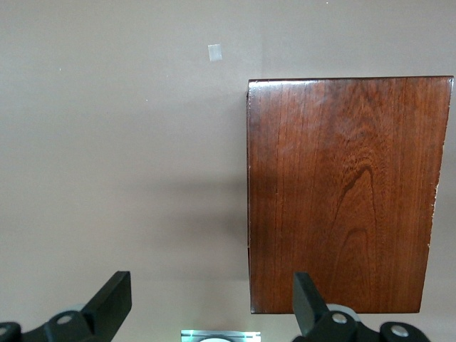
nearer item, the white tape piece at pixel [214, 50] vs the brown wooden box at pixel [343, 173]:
The brown wooden box
